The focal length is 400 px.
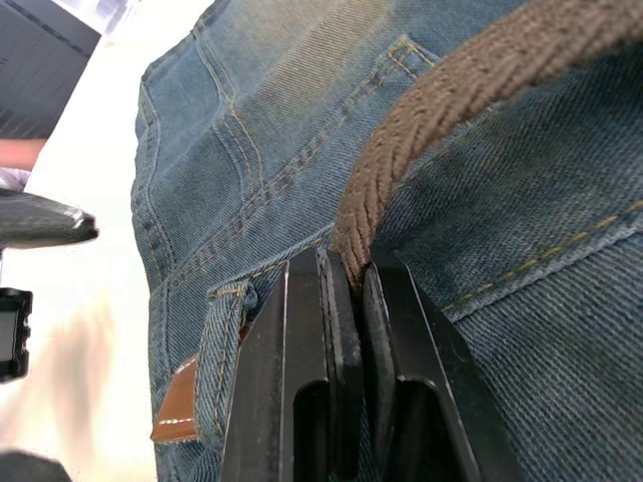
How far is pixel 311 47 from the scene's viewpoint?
172 mm

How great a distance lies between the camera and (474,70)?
0.071 m

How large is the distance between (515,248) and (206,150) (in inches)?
5.79

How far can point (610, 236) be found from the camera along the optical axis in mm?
76

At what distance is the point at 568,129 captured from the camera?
0.274ft

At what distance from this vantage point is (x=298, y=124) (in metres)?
0.156

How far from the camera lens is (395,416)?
0.197 feet

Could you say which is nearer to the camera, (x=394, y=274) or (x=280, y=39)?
(x=394, y=274)

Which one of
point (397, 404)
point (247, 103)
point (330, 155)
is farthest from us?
point (247, 103)

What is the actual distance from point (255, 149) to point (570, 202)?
119mm

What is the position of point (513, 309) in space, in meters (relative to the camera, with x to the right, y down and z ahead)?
(0.041, 0.015, 0.084)

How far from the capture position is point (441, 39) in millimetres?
122

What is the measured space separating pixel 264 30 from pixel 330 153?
0.410 feet

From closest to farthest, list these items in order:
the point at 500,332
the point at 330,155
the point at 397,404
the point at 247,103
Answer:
the point at 397,404, the point at 500,332, the point at 330,155, the point at 247,103

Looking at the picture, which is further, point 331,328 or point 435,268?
point 435,268

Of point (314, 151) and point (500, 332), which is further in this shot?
point (314, 151)

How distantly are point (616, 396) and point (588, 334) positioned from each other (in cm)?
1.1

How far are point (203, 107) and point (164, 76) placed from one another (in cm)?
8.4

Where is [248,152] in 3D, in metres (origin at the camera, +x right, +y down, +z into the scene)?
(-0.031, -0.037, 0.169)

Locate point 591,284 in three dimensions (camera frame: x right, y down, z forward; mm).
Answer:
(53, 9, 76)

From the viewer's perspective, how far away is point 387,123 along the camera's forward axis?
8.1cm

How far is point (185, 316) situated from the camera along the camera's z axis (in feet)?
0.487

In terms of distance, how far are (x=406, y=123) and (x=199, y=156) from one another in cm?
13.6
